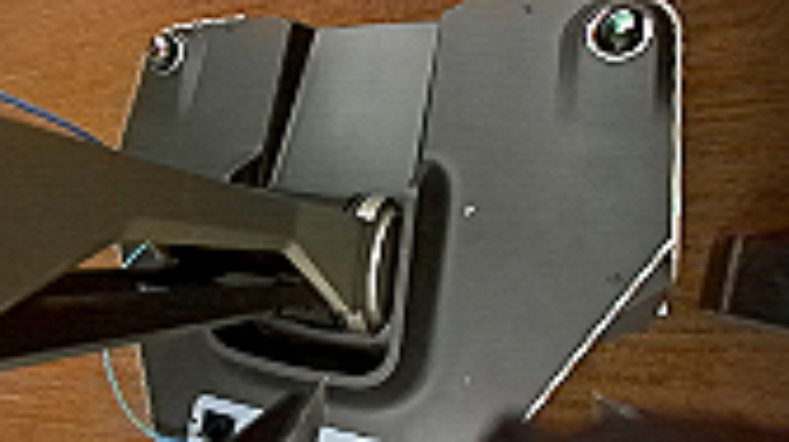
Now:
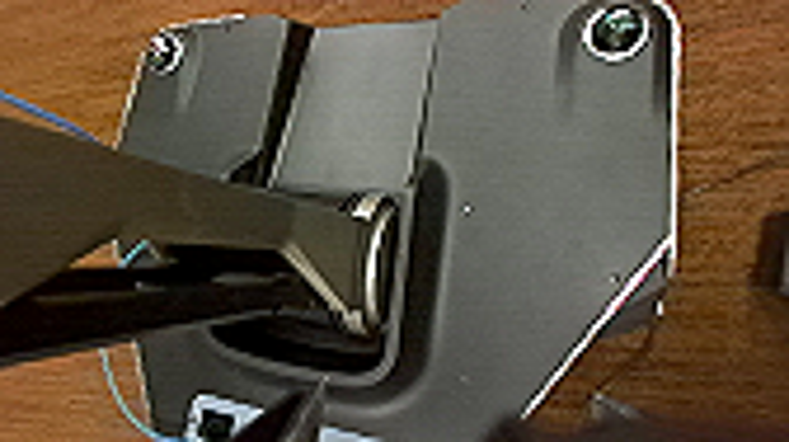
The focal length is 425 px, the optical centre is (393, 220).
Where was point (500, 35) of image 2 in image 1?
[502, 35]
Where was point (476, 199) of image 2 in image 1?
[479, 200]
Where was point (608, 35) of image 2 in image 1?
[609, 35]
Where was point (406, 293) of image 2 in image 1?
[408, 294]
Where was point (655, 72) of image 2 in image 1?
[658, 72]
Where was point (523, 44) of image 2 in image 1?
[525, 45]
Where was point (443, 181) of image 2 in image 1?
[445, 181]
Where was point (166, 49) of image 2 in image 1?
[168, 49]
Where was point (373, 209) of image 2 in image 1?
[377, 209]
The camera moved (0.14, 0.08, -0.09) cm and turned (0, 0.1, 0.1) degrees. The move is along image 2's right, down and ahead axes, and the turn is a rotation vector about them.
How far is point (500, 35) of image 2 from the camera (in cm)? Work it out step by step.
Same point in image 1: (502, 35)
Lens distortion: small
With the camera's turn undone = (502, 35) rotated by (0, -0.1, -0.1) degrees = (501, 35)
Shift in x = 501 - 500 = 1 px, too small to triangulate
Estimated depth ~ 44.3 cm
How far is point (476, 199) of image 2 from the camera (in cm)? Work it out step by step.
Same point in image 1: (479, 200)
Lens distortion: small
With the camera's turn undone = (479, 200) rotated by (0, -0.1, -0.1) degrees = (478, 200)
Shift in x = 478 - 476 = 2 px, too small to triangulate
Estimated depth ~ 40.9 cm
